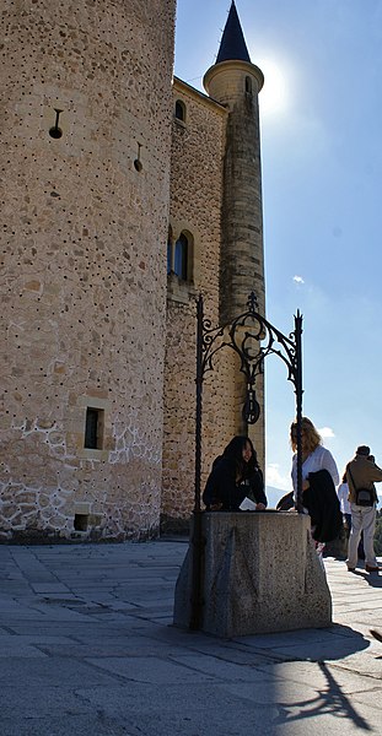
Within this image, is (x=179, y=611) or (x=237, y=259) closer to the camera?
(x=179, y=611)

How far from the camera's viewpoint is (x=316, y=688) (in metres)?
3.11

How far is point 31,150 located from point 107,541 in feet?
22.6

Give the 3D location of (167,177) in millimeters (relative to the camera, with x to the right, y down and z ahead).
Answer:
(-499, -4083, 14445)

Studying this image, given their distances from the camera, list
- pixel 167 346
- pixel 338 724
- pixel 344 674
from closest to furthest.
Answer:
pixel 338 724 < pixel 344 674 < pixel 167 346

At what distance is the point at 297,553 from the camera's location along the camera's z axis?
4691 millimetres

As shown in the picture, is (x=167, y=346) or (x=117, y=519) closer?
(x=117, y=519)

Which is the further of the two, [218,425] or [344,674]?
[218,425]

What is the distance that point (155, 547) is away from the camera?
1078 centimetres

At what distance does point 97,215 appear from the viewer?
40.0 ft

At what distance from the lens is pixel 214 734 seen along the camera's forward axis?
7.83ft

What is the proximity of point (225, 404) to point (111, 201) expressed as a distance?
23.0 feet

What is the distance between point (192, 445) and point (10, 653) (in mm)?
13229

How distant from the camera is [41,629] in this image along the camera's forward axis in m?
4.22

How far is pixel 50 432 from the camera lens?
11039 millimetres

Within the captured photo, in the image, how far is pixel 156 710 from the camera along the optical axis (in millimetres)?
2590

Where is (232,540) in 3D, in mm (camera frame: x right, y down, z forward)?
(276, 1139, 4461)

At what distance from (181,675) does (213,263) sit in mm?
15744

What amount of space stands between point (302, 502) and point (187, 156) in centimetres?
1452

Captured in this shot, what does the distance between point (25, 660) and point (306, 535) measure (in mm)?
2254

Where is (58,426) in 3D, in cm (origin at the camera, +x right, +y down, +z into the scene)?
(-218, 96, 1112)

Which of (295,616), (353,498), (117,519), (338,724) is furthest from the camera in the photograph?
(117,519)

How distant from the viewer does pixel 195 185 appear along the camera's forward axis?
18.3 meters
